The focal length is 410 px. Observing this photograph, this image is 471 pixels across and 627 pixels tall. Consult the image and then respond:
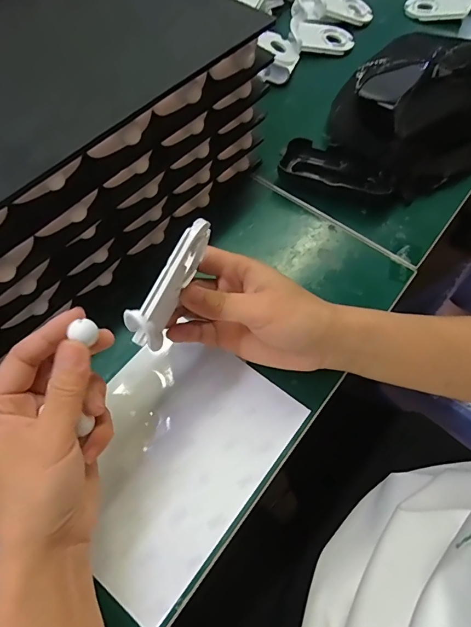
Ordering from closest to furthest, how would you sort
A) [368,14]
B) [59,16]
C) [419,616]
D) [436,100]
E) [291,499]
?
[419,616] → [59,16] → [436,100] → [291,499] → [368,14]

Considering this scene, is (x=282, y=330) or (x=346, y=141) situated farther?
(x=346, y=141)

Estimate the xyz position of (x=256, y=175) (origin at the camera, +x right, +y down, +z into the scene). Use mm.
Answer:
(22, -147, 430)

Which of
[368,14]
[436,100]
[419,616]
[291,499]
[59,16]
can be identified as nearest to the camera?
[419,616]

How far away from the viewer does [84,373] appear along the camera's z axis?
227 mm

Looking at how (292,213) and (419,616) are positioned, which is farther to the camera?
(292,213)

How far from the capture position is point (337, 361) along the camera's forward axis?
29.9 centimetres

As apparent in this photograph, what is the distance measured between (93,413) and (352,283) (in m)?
0.243

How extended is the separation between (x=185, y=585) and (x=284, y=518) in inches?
9.86

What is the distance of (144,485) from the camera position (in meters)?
0.280

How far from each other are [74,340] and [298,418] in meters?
0.170

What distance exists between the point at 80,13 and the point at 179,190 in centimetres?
17.1

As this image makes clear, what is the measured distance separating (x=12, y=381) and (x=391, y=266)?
12.48 inches

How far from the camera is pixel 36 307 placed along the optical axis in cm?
30.1

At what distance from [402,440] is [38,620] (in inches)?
16.32

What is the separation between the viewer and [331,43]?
0.534m

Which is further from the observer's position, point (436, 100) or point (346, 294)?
point (436, 100)

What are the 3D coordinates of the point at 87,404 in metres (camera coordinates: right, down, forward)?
(-0.088, 0.054, 0.242)

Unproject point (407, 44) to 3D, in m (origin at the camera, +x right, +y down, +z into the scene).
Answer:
(0.204, -0.319, 0.481)

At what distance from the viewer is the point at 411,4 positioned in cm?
59.3

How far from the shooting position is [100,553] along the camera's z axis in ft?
0.854

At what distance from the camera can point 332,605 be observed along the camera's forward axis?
34.3 centimetres

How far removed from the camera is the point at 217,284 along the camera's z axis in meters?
0.294
